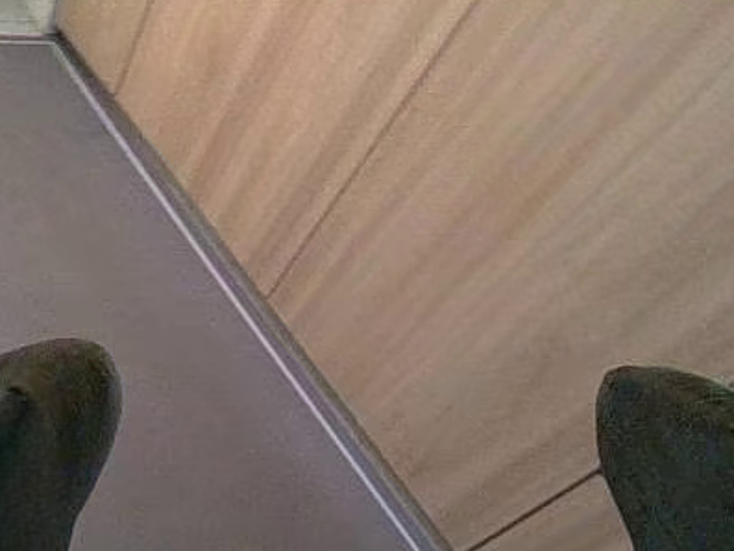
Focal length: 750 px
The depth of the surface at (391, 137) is 90.8cm.
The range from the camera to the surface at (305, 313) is 106.5cm.
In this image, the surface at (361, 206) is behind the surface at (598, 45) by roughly 22.3cm.
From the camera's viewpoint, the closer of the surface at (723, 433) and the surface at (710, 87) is the surface at (723, 433).
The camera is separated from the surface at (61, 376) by 8.2cm.
